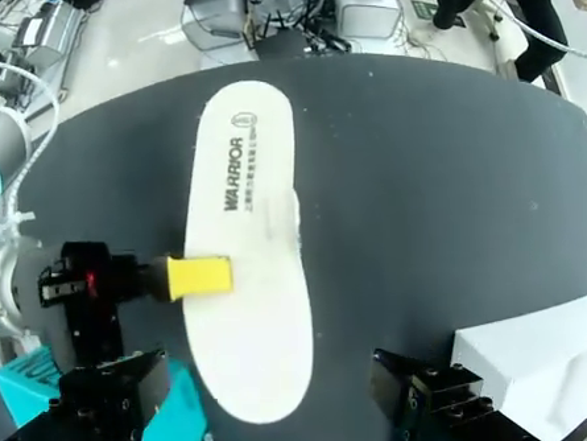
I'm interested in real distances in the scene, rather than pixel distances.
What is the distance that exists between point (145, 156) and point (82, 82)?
1.488 m

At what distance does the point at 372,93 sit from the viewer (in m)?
0.321

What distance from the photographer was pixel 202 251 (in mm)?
172

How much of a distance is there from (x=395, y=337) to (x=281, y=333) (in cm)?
22.4

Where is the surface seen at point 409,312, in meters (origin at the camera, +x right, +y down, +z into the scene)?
(0.151, 0.112, 0.321)

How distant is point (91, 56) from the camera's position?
1137 mm

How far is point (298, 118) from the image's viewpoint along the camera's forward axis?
0.328m

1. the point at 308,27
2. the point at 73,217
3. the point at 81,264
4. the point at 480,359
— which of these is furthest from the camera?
the point at 308,27

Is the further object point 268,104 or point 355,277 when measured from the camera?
point 355,277

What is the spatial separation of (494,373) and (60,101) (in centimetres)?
208.9

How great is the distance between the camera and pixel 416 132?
31.7 centimetres

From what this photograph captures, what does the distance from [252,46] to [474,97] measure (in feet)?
2.983

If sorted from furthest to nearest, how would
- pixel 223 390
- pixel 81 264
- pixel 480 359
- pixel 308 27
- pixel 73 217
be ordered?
pixel 308 27, pixel 73 217, pixel 480 359, pixel 223 390, pixel 81 264

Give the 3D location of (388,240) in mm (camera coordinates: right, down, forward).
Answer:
(114, 22, 322)

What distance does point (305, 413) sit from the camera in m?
0.334

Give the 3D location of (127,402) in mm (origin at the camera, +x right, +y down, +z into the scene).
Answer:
(-45, 48, 54)

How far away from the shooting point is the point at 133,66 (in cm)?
110.9

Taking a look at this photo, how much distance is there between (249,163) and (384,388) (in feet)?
0.487

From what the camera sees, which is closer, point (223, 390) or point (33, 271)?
point (223, 390)

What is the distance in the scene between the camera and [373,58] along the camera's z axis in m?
0.320

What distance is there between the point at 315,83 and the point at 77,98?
1601mm

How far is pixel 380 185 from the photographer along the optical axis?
1.056 feet
